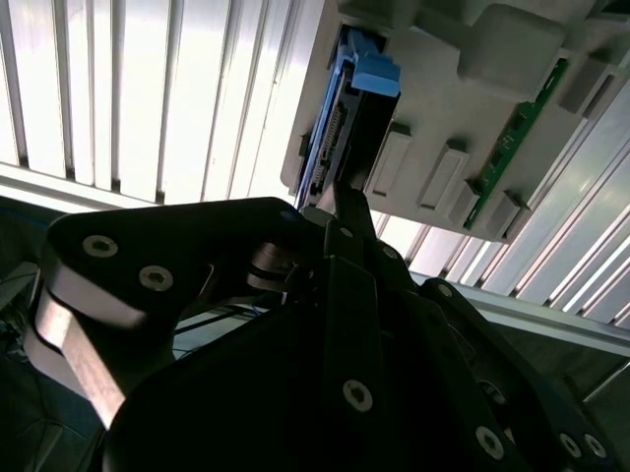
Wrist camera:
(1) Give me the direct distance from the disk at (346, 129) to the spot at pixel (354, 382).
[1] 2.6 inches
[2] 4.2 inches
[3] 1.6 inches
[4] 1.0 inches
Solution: 2
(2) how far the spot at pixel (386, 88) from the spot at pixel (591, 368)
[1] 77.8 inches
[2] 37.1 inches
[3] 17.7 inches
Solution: 1
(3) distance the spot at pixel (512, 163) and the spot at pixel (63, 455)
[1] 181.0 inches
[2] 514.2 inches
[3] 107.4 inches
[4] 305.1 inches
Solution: 3
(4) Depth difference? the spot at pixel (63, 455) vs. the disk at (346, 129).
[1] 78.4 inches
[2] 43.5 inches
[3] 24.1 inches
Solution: 1
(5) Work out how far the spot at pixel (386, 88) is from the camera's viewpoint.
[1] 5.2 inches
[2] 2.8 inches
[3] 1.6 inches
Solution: 1
